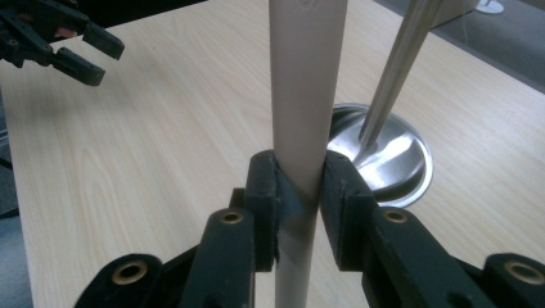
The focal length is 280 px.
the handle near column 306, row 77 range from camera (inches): 2.8
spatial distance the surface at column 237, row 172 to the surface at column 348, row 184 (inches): 8.6
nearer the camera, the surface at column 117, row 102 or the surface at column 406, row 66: surface at column 406, row 66
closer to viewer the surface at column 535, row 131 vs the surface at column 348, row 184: surface at column 348, row 184
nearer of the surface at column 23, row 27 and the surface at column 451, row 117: surface at column 23, row 27
